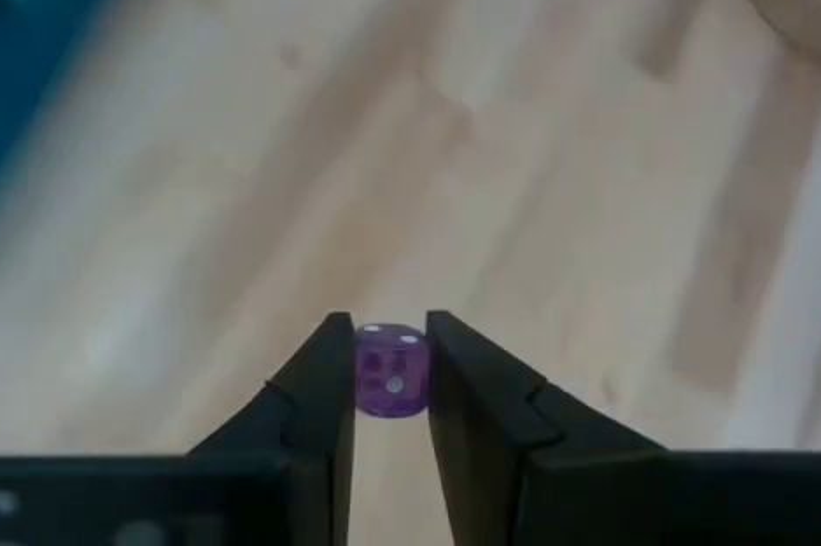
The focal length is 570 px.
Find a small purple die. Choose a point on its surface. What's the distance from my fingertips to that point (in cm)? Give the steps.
Where the fingertips would meet: at (392, 336), depth ~ 11.0 cm
Small purple die: at (392, 347), depth ~ 10.1 cm
Forward = object depth - fingertip depth = 10.1 - 11.0 = -0.9 cm
Right of the fingertips ~ -0.1 cm
Down from the fingertips ~ 0.1 cm
Distance = sqrt(forward**2 + right**2 + down**2) = sqrt((-0.9)**2 + (-0.1)**2 + 0.1**2) = 0.9 cm
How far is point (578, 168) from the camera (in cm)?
30.0
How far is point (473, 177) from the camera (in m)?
0.292
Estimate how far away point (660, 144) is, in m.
0.310
